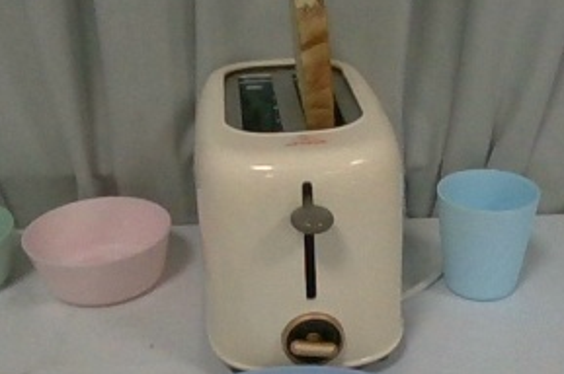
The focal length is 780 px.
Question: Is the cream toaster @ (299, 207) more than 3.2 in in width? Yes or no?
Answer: Yes.

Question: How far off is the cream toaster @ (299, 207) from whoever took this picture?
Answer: 459 mm.

